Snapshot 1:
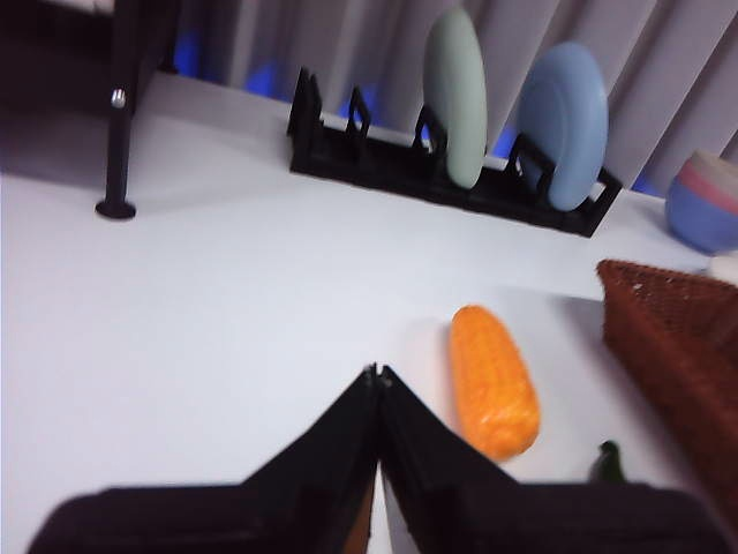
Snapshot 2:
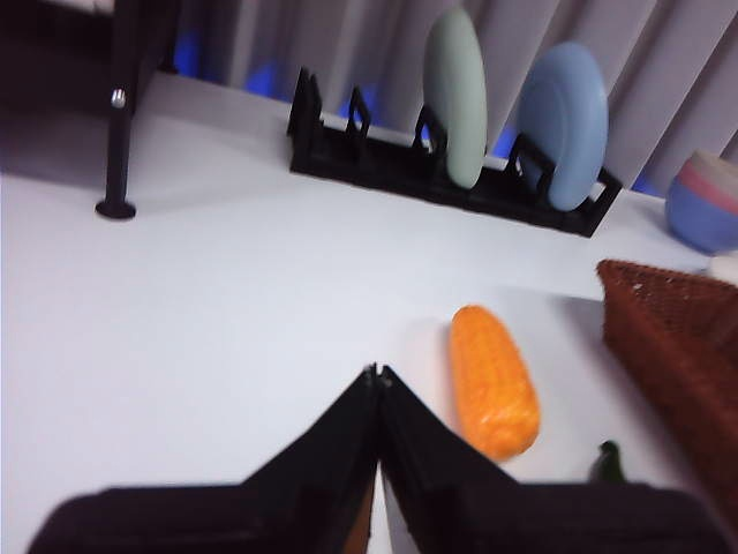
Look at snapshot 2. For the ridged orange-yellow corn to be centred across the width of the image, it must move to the left.
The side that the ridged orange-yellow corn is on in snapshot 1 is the right.
